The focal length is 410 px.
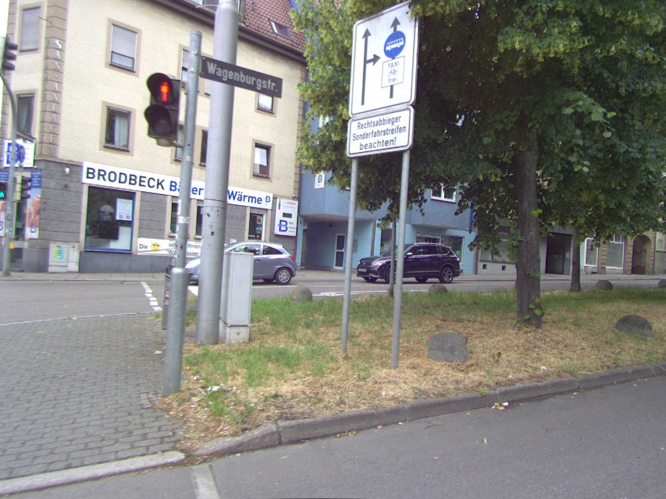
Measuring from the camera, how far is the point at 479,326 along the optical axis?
21.6ft

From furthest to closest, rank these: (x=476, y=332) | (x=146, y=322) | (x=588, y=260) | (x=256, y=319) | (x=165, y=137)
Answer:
(x=588, y=260) > (x=256, y=319) > (x=146, y=322) > (x=476, y=332) > (x=165, y=137)

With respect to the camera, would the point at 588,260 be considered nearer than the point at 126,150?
No

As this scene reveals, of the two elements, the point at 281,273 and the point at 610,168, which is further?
the point at 281,273

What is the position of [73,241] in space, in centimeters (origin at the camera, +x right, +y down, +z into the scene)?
(-1001, -30, 1552)

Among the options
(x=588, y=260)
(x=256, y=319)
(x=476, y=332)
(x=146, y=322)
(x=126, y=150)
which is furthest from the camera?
(x=588, y=260)

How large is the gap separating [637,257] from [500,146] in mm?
36068

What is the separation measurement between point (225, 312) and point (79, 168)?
13.6 metres

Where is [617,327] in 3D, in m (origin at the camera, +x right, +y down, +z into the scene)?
(4.62, 1.22, 6.82)

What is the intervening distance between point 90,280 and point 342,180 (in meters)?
10.8

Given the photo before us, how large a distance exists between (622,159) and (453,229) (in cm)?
1750

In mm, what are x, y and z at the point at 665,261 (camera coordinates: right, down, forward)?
(27337, 960, 34607)

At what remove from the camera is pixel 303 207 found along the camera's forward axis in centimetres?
2153

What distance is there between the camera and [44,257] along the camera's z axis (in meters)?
15.1

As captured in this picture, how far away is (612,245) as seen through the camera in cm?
3192

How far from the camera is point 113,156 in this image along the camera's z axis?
16.5 metres

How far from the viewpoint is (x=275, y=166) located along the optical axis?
21.2m

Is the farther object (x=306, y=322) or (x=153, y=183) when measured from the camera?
(x=153, y=183)

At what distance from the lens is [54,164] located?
15288 mm

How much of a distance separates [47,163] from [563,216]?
55.6ft

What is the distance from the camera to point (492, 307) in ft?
26.8

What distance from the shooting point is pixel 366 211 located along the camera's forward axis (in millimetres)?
6968

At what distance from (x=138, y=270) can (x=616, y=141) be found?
16.4 meters
